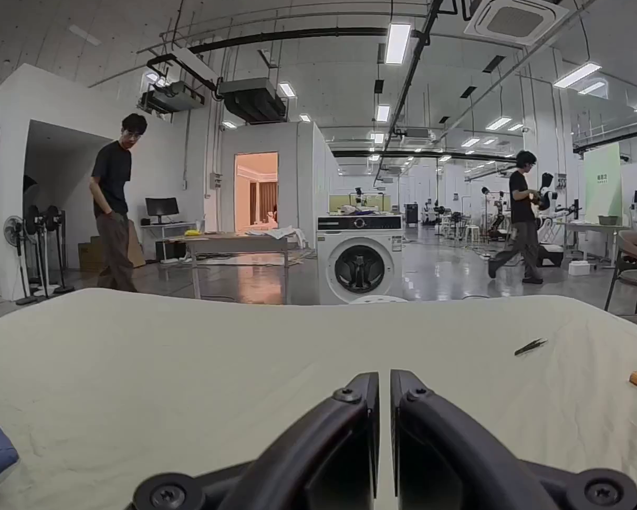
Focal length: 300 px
Who is nearer to the camera, point (360, 143) or point (148, 299)?
Answer:
Point (148, 299)
Check whether the distance from the camera to point (181, 282) exceeds 9 meters. Reply YES or NO.
Answer:
NO
Please determine how far apart point (335, 96) and point (498, 156) are.
Answer:
5.15 meters
How far is point (335, 96) from me, looking through this camera?
Answer:
8.28 meters
